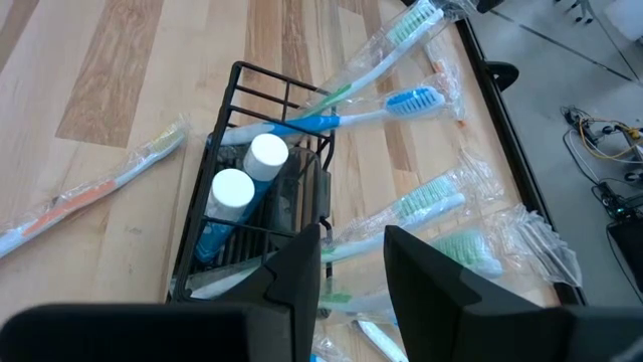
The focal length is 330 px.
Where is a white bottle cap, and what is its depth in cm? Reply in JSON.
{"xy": [266, 156], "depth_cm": 18.7}
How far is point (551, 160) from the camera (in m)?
2.511
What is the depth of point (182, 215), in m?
0.253
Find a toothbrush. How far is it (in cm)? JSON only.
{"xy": [407, 105], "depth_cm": 17.8}
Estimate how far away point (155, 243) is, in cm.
23.5
